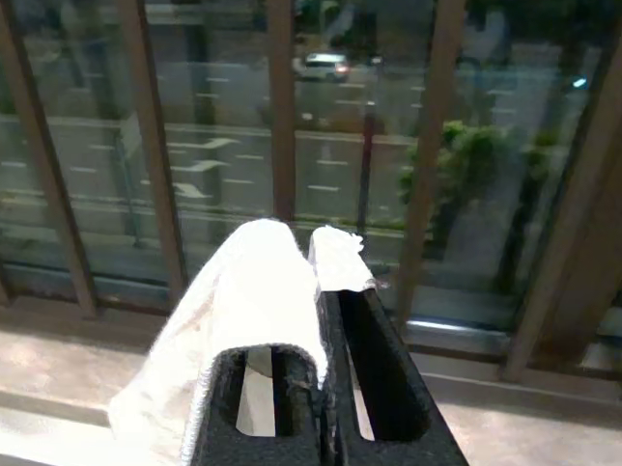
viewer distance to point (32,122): 614 mm.
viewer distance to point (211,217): 688 mm.
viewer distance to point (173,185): 656 mm.
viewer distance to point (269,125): 599 mm.
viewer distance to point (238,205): 673 mm.
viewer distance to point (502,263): 688 mm.
